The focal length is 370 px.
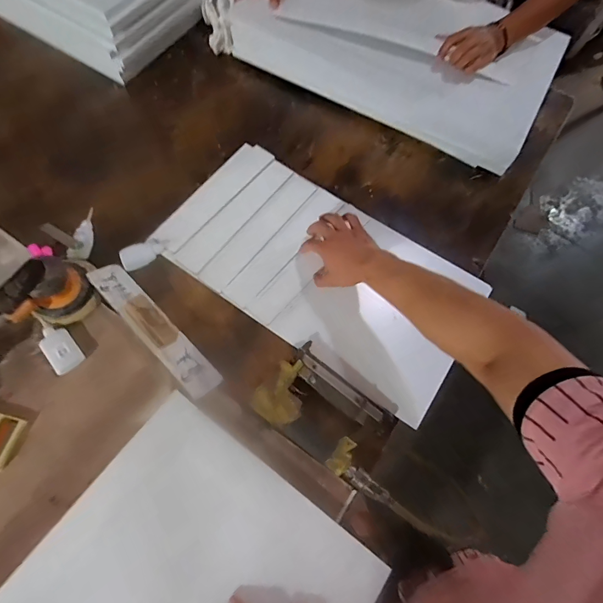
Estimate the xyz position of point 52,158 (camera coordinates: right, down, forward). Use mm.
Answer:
(-502, -287, 743)

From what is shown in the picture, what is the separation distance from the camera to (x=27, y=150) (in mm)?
739

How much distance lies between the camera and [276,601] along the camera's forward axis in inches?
18.72

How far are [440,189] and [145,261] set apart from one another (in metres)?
0.609

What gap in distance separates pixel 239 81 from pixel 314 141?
0.254m

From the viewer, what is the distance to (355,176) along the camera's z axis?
776mm

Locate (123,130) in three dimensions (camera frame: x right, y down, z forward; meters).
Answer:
(-0.382, -0.368, 0.793)

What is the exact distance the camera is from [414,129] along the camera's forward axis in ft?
2.688

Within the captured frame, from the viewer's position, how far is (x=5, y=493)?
520 mm

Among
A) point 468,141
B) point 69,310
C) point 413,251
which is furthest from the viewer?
point 468,141

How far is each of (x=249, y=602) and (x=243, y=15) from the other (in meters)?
1.055

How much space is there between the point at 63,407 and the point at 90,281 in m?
0.203

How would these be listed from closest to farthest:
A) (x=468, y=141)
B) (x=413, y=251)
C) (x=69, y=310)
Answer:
(x=69, y=310)
(x=413, y=251)
(x=468, y=141)

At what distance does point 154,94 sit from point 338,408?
2.621ft

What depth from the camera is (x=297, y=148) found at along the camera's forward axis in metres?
0.810

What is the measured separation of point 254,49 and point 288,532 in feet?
3.096

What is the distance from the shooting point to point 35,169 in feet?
2.411

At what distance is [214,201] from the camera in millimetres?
716

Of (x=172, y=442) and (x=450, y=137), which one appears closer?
(x=172, y=442)

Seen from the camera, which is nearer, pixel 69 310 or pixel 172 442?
pixel 172 442

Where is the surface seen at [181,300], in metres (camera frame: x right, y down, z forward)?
(-0.211, -0.001, 0.647)

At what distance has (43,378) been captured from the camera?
56.9cm

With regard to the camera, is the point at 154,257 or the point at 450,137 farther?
the point at 450,137
